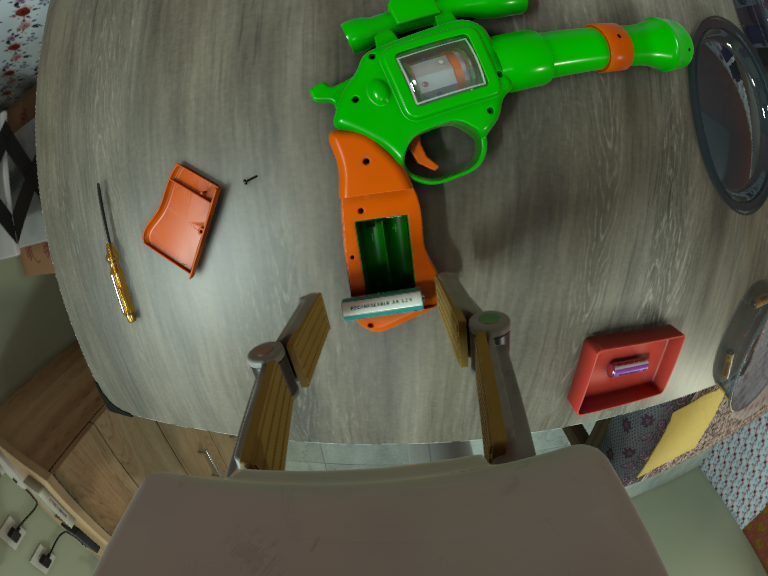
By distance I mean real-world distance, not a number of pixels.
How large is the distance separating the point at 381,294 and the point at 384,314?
0.012 metres

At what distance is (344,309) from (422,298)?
4.7 centimetres

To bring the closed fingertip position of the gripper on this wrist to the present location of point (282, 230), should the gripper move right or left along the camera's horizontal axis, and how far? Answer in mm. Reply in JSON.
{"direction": "left", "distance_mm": 68}

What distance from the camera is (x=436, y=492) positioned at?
0.043 m

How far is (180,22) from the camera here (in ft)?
0.491

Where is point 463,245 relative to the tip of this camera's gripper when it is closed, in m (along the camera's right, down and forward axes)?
(0.057, -0.044, 0.045)

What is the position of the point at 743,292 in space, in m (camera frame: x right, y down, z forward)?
(0.463, 0.006, 0.228)

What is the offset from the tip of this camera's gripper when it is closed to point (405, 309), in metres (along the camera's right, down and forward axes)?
(0.015, -0.002, 0.021)

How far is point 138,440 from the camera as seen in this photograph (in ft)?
1.873

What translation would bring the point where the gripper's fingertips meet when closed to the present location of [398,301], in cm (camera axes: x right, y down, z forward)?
(1.1, -0.7, 1.9)

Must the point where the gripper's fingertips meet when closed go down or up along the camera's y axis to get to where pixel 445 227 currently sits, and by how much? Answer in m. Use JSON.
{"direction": "up", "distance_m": 0.056}

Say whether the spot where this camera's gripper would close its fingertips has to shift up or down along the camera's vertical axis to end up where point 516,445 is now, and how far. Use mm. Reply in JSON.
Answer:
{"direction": "down", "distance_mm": 26}

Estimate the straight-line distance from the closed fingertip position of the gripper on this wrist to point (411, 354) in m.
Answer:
0.090

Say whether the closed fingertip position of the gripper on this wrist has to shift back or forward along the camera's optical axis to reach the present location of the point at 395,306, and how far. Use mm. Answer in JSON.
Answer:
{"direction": "forward", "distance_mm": 20}

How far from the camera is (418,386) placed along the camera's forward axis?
0.862 ft

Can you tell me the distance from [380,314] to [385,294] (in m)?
0.012

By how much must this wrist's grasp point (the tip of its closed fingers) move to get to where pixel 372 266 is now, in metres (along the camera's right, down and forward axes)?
(-0.005, -0.029, 0.039)

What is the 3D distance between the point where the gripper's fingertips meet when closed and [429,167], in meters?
0.090

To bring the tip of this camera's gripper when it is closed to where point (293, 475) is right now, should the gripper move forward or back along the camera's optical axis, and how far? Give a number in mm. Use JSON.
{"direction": "back", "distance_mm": 116}

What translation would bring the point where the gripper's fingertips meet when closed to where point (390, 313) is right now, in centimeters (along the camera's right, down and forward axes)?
(0.6, 0.1, 2.3)
